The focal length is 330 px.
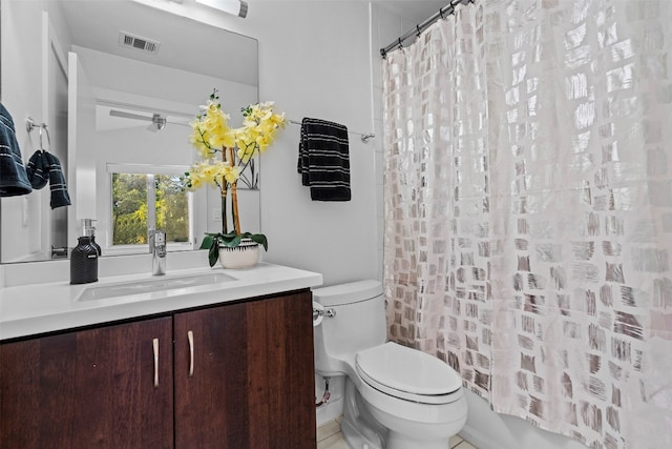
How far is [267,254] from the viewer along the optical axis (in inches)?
63.9

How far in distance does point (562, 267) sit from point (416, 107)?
108 centimetres

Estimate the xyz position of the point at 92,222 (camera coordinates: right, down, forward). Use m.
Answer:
(-0.90, -0.01, 1.22)

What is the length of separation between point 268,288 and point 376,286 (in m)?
0.82

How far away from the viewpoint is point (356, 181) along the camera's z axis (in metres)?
1.96

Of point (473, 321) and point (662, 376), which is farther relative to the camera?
point (473, 321)

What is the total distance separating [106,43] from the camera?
1.28 m

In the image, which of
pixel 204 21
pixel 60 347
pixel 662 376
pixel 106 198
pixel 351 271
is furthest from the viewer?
pixel 351 271

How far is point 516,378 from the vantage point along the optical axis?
4.39 ft

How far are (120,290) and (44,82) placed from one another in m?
0.77

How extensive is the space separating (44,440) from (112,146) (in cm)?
99

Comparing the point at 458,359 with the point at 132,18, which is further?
the point at 458,359

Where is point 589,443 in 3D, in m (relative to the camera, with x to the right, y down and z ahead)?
(0.88, 0.76, 1.14)

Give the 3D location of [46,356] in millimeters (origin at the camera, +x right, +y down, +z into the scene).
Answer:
(-628, 287, 714)

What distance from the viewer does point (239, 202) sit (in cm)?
154

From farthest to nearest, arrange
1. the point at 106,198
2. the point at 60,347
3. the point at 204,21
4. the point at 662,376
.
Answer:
the point at 204,21 → the point at 106,198 → the point at 662,376 → the point at 60,347

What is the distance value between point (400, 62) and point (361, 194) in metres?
0.80

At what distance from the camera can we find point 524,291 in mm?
1314

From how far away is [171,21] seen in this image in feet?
4.65

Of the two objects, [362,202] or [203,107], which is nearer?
[203,107]

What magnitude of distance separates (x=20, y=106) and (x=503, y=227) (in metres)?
1.79

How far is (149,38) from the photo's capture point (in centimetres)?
137

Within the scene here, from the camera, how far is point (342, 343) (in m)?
1.57
